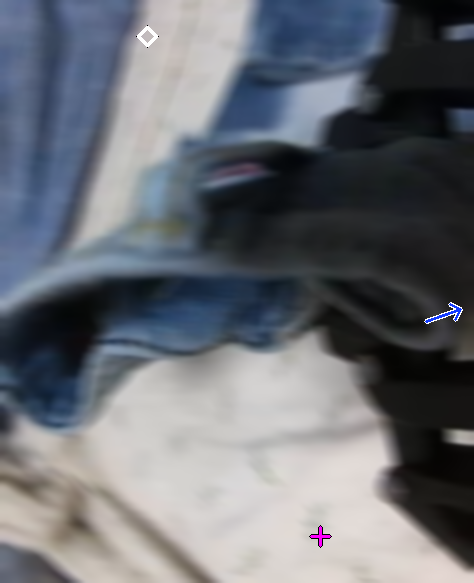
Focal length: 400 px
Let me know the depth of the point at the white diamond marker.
431 mm.
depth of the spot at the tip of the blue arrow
64 mm.
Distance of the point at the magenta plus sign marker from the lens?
197 mm.
